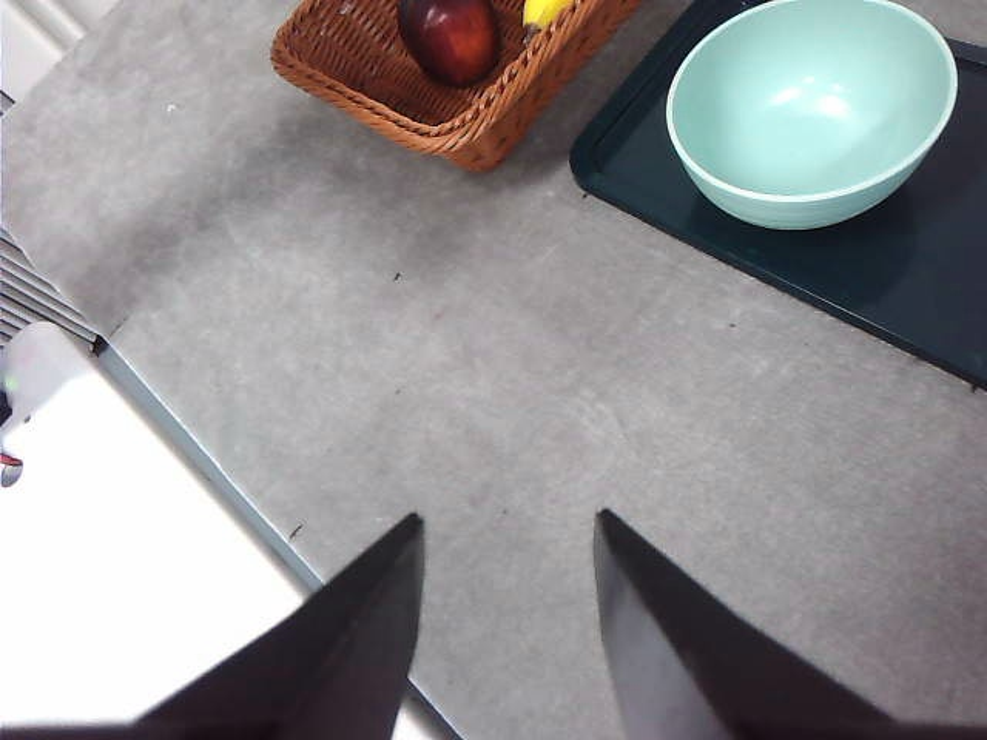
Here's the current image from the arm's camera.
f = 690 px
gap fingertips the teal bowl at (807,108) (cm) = 33.6
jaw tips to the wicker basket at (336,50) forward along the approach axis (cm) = 41.9
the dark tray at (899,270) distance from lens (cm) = 32.4
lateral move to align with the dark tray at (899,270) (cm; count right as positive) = +18.2
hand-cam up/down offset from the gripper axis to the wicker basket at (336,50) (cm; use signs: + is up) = +10.2
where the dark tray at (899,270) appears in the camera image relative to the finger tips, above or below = above
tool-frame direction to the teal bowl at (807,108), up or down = up
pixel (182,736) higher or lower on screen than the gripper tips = lower
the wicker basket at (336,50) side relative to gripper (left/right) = left
